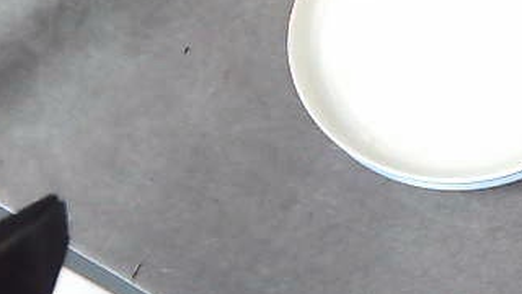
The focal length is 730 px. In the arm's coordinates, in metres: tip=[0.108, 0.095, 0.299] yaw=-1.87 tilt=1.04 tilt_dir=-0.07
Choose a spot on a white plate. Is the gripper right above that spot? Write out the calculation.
White plate: pixel (464, 33)
Going straight down, the gripper lands: below the image
Error right in the image: about -0.017 m
Error up in the image: about 0.226 m
Image right, in the arm's axes = (cos(yaw), sin(yaw)) = (cos(-1.87), sin(-1.87)) = (-0.295, -0.956)
Image up, in the arm's axes = (-sin(yaw), cos(yaw)) = (0.956, -0.295)
Move = error right * image right + error up * image up = -0.017 * (-0.295, -0.956) + 0.226 * (0.956, -0.295) = (0.221, -0.050) m
New position = tip + move = (0.108, 0.095) + (0.221, -0.050) = (0.329, 0.045) m
Distance to move = sqrt(0.221^2 + (-0.050)^2) = 0.227 m
Lined up (within 0.02 m)? 0.227 >= 0.02, so no
